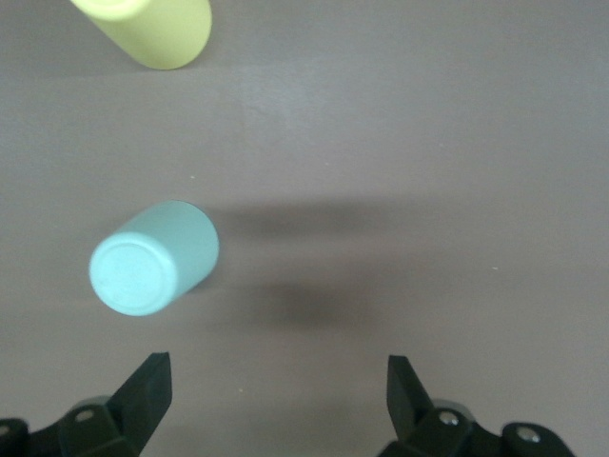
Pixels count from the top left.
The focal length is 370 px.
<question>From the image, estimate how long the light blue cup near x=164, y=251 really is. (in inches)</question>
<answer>Approx. 4.0 in.</answer>
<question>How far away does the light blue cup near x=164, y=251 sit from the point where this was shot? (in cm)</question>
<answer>Approx. 23.0 cm.</answer>
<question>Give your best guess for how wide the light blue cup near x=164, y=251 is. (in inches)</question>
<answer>Approx. 2.4 in.</answer>
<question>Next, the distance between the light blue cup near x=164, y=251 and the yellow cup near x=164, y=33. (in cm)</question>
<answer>Approx. 14.0 cm.</answer>
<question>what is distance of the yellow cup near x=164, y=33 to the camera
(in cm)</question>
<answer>Approx. 23.6 cm.</answer>
